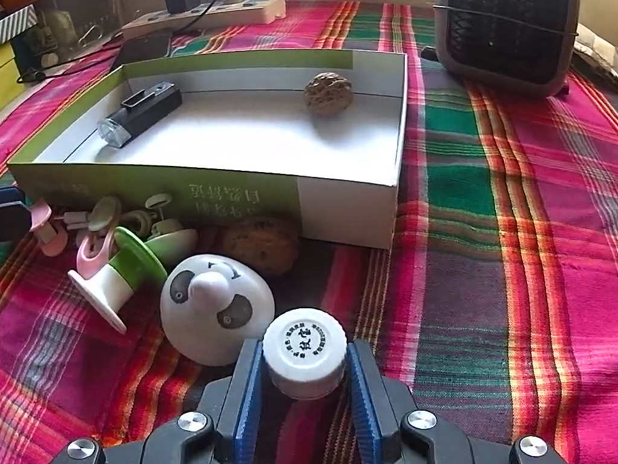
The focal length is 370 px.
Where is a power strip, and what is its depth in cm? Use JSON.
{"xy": [213, 17], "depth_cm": 41.6}
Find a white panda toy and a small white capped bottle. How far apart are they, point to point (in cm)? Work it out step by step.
White panda toy: pixel (213, 310), depth ≈ 12.2 cm
Small white capped bottle: pixel (304, 334), depth ≈ 11.5 cm
Offset in the image plane ≈ 3.1 cm
Depth offset = 12.2 - 11.5 = 0.7 cm
Total distance = √(offset in the image plane² + depth offset²) = √(3.1² + 0.7²) = 3.2 cm
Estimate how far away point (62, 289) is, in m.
0.16
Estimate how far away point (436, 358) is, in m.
0.12
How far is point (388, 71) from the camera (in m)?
0.23
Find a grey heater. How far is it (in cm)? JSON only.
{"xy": [507, 13], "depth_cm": 20.2}
